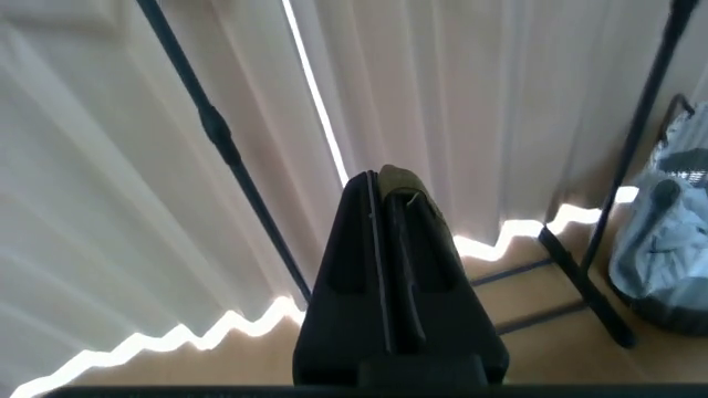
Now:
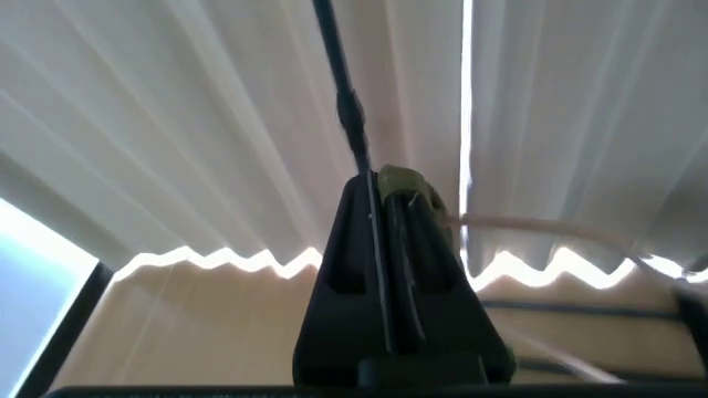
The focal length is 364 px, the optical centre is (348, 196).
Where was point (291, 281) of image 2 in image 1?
[215, 350]
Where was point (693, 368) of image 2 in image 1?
[573, 298]
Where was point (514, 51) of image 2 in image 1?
[348, 66]
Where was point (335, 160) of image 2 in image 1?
[228, 201]
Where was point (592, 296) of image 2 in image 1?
[489, 268]
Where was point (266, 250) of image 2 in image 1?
[180, 324]
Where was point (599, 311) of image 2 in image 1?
[497, 277]
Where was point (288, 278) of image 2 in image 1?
[211, 348]
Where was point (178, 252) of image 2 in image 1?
[76, 361]
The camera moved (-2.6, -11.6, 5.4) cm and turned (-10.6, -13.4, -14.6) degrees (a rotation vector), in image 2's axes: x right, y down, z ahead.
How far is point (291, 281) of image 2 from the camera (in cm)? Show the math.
Same point in image 1: (215, 350)
Lens distortion: small
Without the rotation = (215, 350) rotated by (10.6, 13.4, 14.6) degrees = (287, 246)
Disparity in y = 246 − 281 = -35 px
Pixels from centre = 246 − 196 = 50 px
Depth = (focal length × move down − pixels from centre × move ahead) ÷ disparity = (364 × (-11.6) − 50 × 5.4) ÷ (-35) = (-4222.4 − 270) ÷ (-35) = -4492.4 ÷ (-35) = 128.4 cm
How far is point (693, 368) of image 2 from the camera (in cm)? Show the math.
Same point in image 1: (573, 298)
Lens distortion: small
Without the rotation = (573, 298) rotated by (10.6, 13.4, 14.6) degrees = (663, 312)
Disparity in y = 312 − 368 = -56 px
Pixels from centre = 312 − 196 = 116 px
Depth = (focal length × move down − pixels from centre × move ahead) ÷ disparity = (364 × (-11.6) − 116 × 5.4) ÷ (-56) = (-4222.4 − 626.4) ÷ (-56) = -4848.8 ÷ (-56) = 86.6 cm
